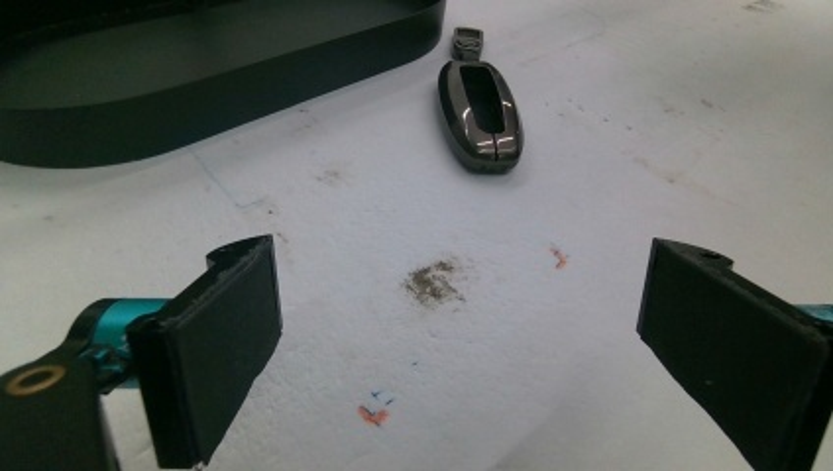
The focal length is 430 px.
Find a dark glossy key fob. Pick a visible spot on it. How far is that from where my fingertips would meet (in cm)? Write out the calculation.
Where the fingertips would meet: at (453, 263), depth: about 11.4 cm
Dark glossy key fob: at (484, 130), depth: about 21.3 cm
Forward = object depth - fingertip depth = 21.3 - 11.4 = 9.9 cm
Right of the fingertips: about 2.4 cm
Down from the fingertips: about -6.0 cm
Straight-line distance = sqrt(forward^2 + right^2 + down^2) = sqrt(9.9^2 + 2.4^2 + (-6.0)^2) = 11.8 cm
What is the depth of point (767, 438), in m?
0.065
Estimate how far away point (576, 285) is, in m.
0.174
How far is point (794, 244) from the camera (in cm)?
20.2
